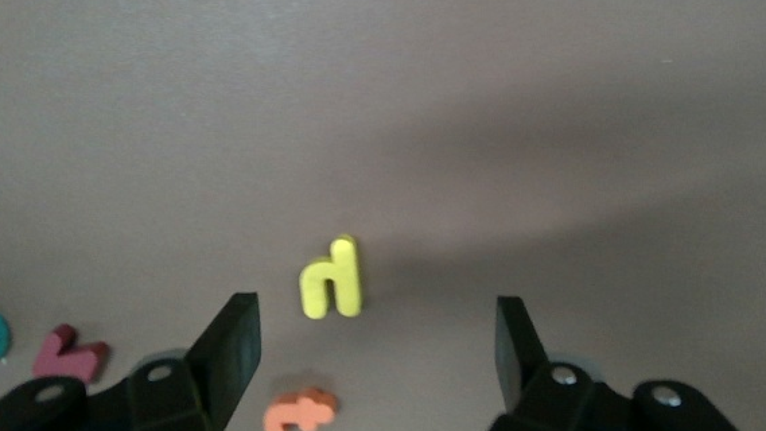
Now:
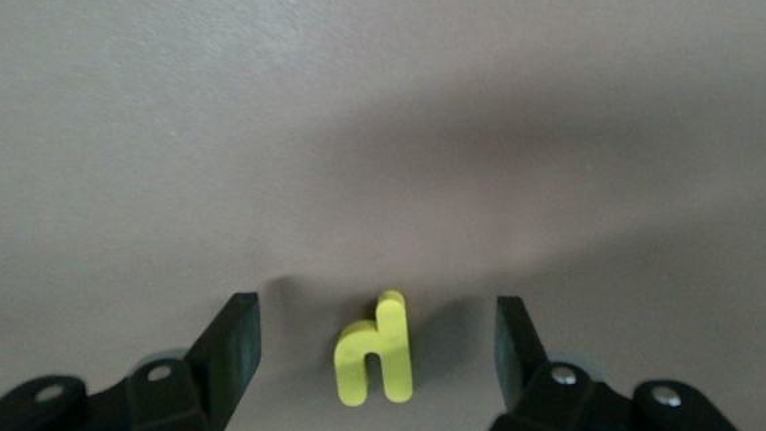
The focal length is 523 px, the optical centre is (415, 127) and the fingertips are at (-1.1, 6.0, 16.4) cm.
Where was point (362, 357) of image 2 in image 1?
[322, 282]
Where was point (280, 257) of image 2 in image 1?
[262, 207]
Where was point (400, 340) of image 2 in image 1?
[350, 269]
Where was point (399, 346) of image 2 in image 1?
[349, 274]
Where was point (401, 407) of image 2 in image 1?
[351, 320]
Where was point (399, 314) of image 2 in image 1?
[349, 251]
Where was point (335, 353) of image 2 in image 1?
[301, 278]
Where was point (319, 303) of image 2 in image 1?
[290, 241]
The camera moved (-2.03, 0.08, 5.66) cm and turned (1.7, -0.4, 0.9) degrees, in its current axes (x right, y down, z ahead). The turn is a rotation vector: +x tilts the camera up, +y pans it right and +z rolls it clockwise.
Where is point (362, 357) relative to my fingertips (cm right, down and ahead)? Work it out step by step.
Match in image 1: (322, 282)
Lens distortion: small
Corrected for the turn = (322, 282) rotated by (-1.7, 0.4, -0.9) degrees = (327, 300)
Parallax in y = 300 − 357 = -57 px
Pixels from centre = 300 − 127 = 173 px
Depth = (focal length × move down − pixels from centre × move ahead) ÷ parallax = (523 × 0.08 − 173 × 5.66) ÷ (-57) = (41.84 − 979.18) ÷ (-57) = -937.34 ÷ (-57) = 16.4 cm
Right of the camera = (x − centre x) × depth ÷ focal length = (362 − 415) × 16.4 ÷ 523 = -1.7 cm
Down from the camera = (y − centre y) × depth ÷ focal length = (357 − 127) × 16.4 ÷ 523 = 7.2 cm
Offset = (right, down, depth) − fingertips = (-1.7, 7.2, 16.4) − (-1.1, 6.0, 16.4) = (-0.6, 1.2, 0.0) cm
Between the fingers? maybe
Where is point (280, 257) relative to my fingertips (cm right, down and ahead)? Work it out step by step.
Match in image 1: (262, 207)
Lens distortion: small
Corrected for the turn = (262, 207) rotated by (-1.7, 0.4, -0.9) degrees = (267, 225)
Parallax in y = 225 − 257 = -32 px
Pixels from centre = 225 − 127 = 98 px
Depth = (focal length × move down − pixels from centre × move ahead) ÷ parallax = (523 × 0.08 − 98 × 5.66) ÷ (-32) = (41.84 − 554.68) ÷ (-32) = -512.84 ÷ (-32) = 16.0 cm
Right of the camera = (x − centre x) × depth ÷ focal length = (280 − 415) × 16.0 ÷ 523 = -4.1 cm
Down from the camera = (y − centre y) × depth ÷ focal length = (257 − 127) × 16.0 ÷ 523 = 4.0 cm
Offset = (right, down, depth) − fingertips = (-4.1, 4.0, 16.0) − (-1.1, 6.0, 16.4) = (-3.0, -2.0, -0.4) cm
Between the fingers? no
